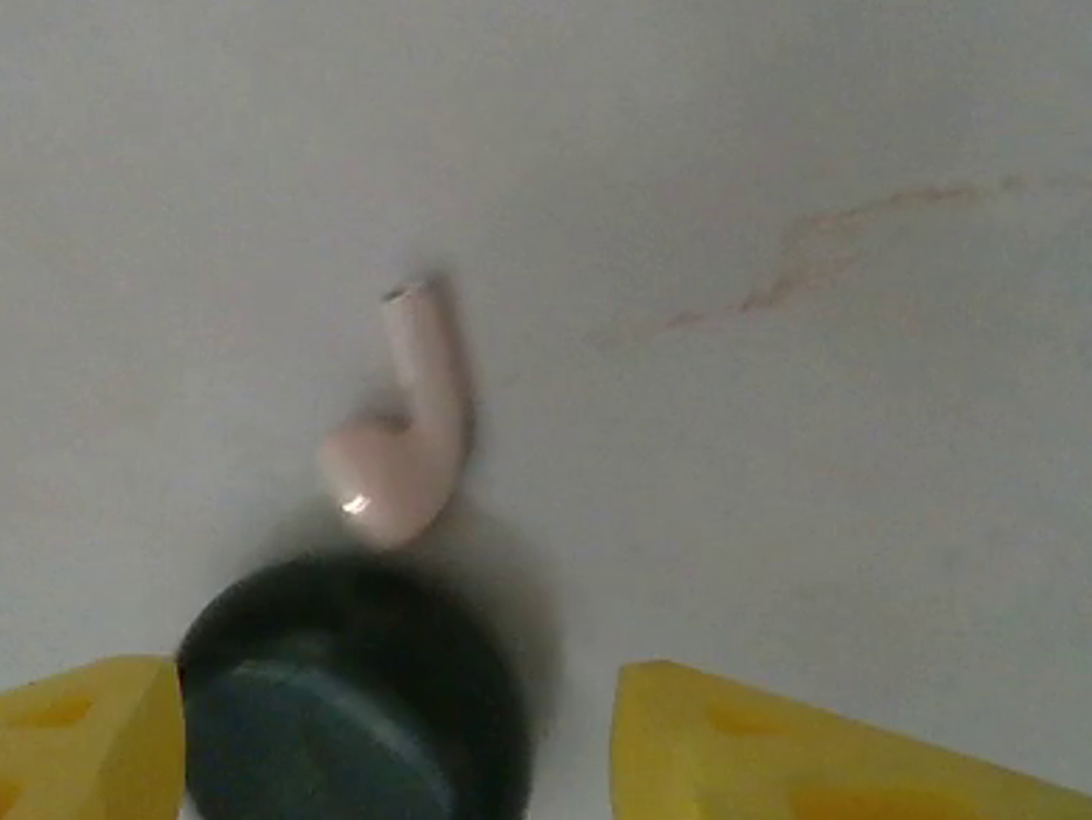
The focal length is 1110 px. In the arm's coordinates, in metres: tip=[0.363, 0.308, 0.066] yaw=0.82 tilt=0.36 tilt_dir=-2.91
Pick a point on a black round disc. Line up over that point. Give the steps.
Black round disc: at (352, 734)
Going straight down, the gripper lands at: (510, 489)
Gap right in the picture: about -0.015 m
Gap up in the picture: about -0.028 m
Picture right, in the arm's axes = (cos(yaw), sin(yaw)) = (cos(0.82), sin(0.82)) = (0.682, 0.731)
Picture up, in the arm's axes = (-sin(yaw), cos(yaw)) = (-0.731, 0.682)
Move = gap right * picture right + gap up * picture up = -0.015 * (0.682, 0.731) + (-0.028) * (-0.731, 0.682) = (0.010, -0.030) m
New position = tip + move = (0.363, 0.308) + (0.010, -0.030) = (0.373, 0.278) m
Distance to move = sqrt(0.010^2 + (-0.030)^2) = 0.032 m
Lined up to begin with (within 0.02 m)? 0.032 >= 0.02, so no
